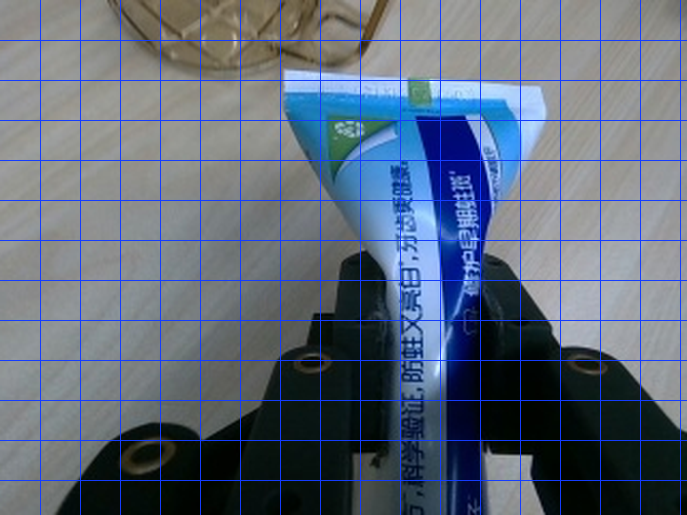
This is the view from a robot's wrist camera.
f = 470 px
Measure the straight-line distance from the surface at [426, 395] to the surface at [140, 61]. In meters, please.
They're about 0.148m apart.
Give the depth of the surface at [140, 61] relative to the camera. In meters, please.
0.163m, roughly.
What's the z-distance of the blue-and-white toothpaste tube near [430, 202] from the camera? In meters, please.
That's 0.084m.
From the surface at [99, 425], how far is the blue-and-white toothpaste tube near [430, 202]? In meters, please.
Around 0.107m.
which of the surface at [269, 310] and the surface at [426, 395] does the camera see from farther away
The surface at [269, 310] is farther.
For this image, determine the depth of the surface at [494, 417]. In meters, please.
I'd estimate 0.077m.
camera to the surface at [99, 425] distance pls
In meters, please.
0.128m.
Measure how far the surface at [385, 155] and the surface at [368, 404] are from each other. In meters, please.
Roughly 0.045m.
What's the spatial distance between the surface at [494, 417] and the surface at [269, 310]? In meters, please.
I get 0.082m.
